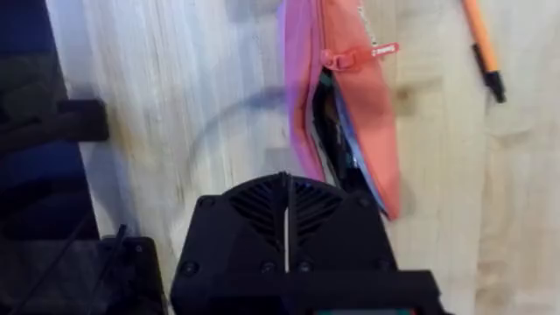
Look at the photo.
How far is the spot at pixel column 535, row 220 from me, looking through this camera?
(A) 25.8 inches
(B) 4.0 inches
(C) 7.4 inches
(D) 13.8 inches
(D)
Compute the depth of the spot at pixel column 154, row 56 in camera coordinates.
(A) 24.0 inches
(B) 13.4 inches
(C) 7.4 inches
(B)
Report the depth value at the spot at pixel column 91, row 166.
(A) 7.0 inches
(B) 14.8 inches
(B)
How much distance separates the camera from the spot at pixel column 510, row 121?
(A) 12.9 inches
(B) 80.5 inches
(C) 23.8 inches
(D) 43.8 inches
(A)
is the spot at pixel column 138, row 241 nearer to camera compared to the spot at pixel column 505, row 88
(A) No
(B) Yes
(A)
